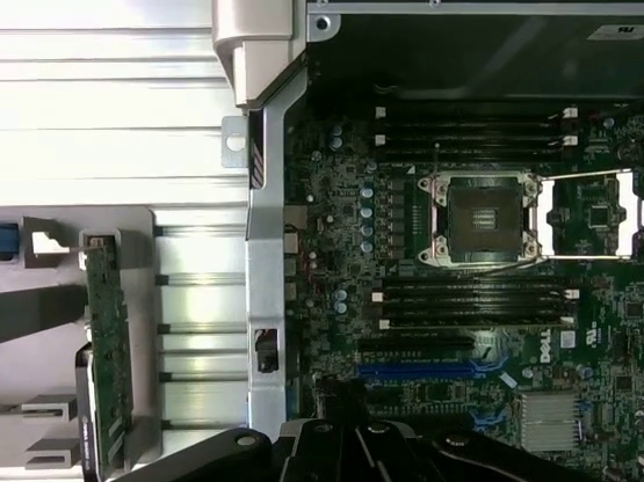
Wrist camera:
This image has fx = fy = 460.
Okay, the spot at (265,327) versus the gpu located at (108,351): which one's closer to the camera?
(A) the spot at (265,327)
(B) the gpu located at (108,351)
A
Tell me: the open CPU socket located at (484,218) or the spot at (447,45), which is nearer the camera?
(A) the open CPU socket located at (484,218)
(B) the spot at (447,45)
B
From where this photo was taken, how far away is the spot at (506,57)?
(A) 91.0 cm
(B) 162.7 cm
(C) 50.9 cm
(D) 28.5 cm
D
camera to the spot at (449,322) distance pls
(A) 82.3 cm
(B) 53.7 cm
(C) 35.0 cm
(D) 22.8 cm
C
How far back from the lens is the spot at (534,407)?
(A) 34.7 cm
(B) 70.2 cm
A
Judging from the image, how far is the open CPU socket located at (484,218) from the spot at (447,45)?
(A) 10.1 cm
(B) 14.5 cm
B
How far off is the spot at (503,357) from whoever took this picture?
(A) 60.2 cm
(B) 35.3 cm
B
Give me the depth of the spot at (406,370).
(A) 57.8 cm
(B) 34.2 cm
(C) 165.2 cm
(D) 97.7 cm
B
